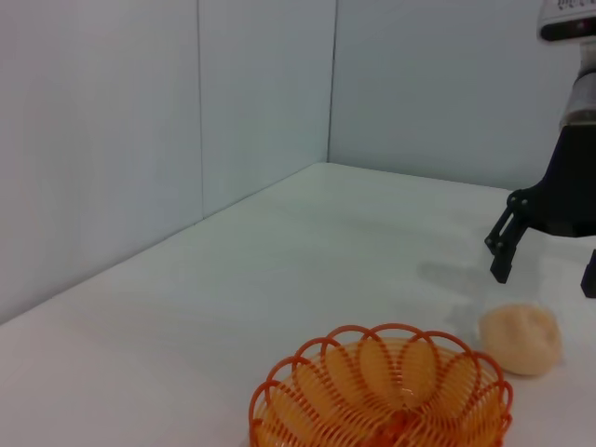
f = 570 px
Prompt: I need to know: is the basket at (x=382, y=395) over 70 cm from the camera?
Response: no

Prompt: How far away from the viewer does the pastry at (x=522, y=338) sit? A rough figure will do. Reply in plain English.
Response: 44 cm from the camera.

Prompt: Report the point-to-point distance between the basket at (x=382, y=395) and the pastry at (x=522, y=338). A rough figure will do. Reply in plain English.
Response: I'd say 13 cm.

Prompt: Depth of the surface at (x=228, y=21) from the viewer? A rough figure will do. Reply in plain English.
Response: It's about 69 cm away.

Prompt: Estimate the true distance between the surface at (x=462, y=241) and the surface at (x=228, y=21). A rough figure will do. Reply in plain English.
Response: About 39 cm, straight-line.

